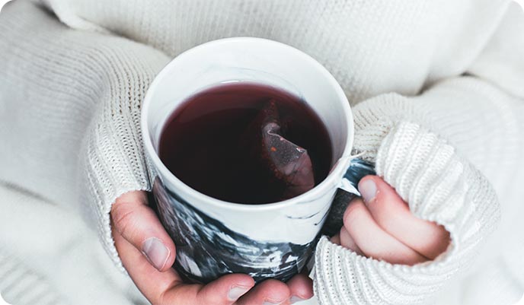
> To grasp the mug rim, what opening width is needed?
around 85 mm
> gripper aperture needed for the ceramic mug near 247,224?
around 96 mm
> Need depth of the mug rim from the camera.
around 310 mm
> The dark red tea — how long is it?
around 75 mm
> Give me the depth of the tea bag.
around 341 mm
